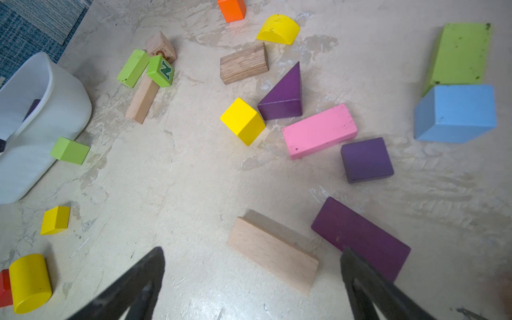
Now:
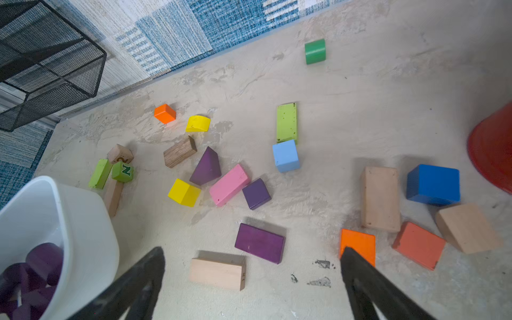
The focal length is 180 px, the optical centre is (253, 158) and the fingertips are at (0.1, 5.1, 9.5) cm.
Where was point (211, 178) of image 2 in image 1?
[286, 114]
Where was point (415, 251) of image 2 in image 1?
out of view
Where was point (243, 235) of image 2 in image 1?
[331, 217]
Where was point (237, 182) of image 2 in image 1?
[335, 132]
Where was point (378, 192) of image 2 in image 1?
out of view
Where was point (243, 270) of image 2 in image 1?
[318, 268]
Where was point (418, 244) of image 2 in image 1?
out of view
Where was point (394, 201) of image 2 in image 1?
out of view
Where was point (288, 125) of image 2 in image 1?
[467, 61]
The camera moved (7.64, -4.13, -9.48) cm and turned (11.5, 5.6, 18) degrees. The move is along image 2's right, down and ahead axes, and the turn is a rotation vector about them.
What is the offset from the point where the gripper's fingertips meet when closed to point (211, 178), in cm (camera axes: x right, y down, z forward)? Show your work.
In image 1: (286, 114)
Lens distortion: small
Corrected for the turn = (286, 114) rotated by (-11.5, -5.6, -18) degrees = (259, 146)
Parallax in x = 259 − 211 = 48 px
Pixels from centre = 259 − 253 = 6 px
Depth = (focal length × move right − pixels from centre × move ahead) ÷ parallax = (180 × 7.64 − 6 × (-9.48)) ÷ 48 = (1375.2 − (-56.88)) ÷ 48 = 1432.08 ÷ 48 = 29.8 cm
Right of the camera ≈ -6.9 cm
Down from the camera ≈ 3.0 cm
From the fingertips = (right, down, depth) − fingertips = (-6.9, 3.0, 29.8) − (0.1, 5.1, 9.5) = (-7.0, -2.1, 20.3) cm
Between the fingers? no
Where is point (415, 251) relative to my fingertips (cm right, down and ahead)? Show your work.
In image 1: out of view, so can't triangulate
Depth by eye ≈ 17.3 cm
Right of the camera ≈ 15.6 cm
Down from the camera ≈ 8.4 cm
From the fingertips = (right, down, depth) − fingertips = (15.6, 8.4, 17.3) − (0.1, 5.1, 9.5) = (15.5, 3.3, 7.8) cm
Between the fingers? no
